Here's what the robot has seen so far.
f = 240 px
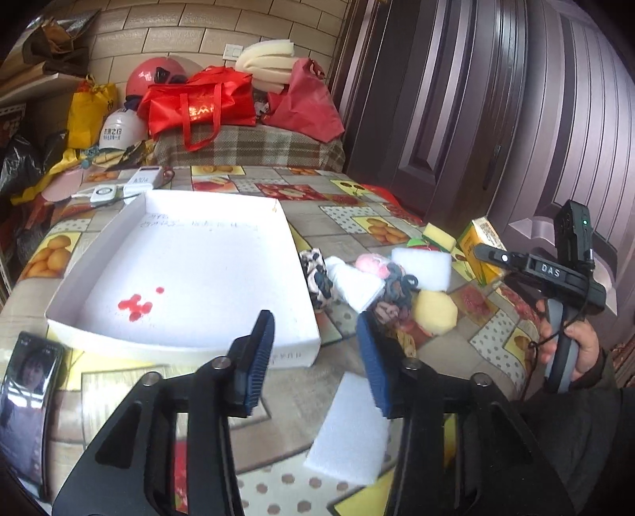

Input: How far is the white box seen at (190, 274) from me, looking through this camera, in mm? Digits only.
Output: 263
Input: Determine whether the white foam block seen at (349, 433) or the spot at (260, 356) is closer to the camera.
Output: spot at (260, 356)
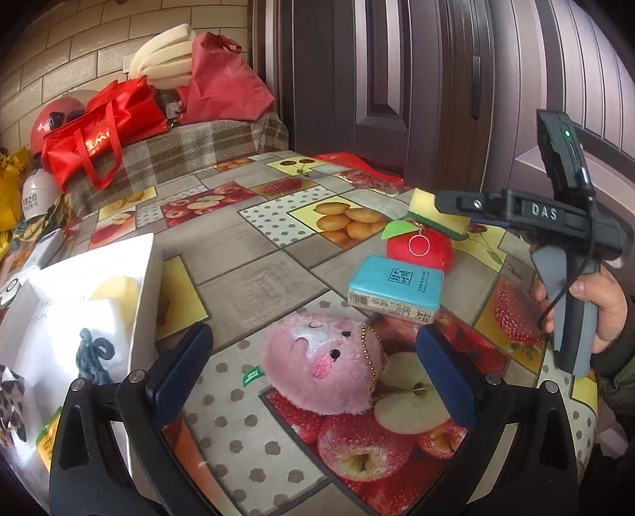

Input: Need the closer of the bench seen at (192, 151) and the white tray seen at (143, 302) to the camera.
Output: white tray
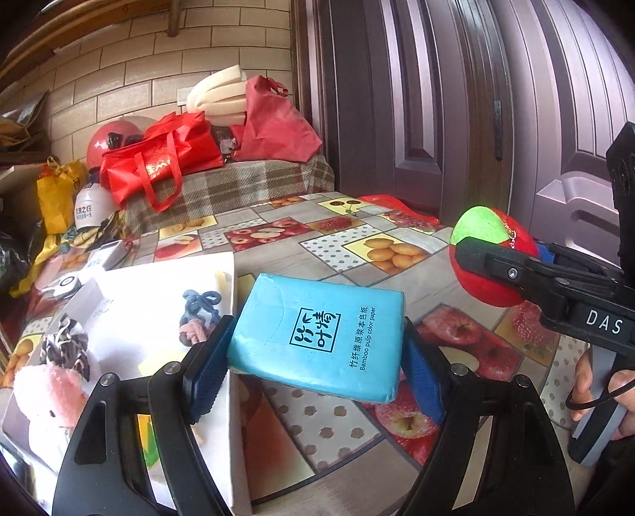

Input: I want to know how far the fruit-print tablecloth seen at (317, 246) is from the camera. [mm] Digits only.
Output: 420
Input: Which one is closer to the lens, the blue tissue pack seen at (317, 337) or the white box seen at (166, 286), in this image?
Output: blue tissue pack
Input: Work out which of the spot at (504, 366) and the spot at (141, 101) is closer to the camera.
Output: spot at (504, 366)
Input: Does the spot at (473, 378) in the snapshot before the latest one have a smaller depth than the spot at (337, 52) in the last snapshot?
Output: yes
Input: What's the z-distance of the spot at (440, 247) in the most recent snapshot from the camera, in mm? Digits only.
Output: 386
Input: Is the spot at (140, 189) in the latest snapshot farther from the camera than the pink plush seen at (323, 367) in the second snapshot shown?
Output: yes
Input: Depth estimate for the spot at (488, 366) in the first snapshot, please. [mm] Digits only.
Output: 236
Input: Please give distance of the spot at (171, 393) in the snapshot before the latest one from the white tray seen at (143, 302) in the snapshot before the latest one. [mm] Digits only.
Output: 125
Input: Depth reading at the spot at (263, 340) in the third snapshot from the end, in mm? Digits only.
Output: 96
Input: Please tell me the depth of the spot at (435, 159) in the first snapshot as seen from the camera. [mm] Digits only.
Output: 823
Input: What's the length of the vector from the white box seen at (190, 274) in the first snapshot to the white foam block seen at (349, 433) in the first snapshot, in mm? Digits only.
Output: 235
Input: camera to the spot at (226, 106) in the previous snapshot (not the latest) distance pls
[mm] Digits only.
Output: 582
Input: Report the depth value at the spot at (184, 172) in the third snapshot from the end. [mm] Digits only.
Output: 575
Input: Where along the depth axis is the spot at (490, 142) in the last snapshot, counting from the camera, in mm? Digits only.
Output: 406
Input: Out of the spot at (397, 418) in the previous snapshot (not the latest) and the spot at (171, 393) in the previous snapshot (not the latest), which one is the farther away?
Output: spot at (397, 418) in the previous snapshot (not the latest)
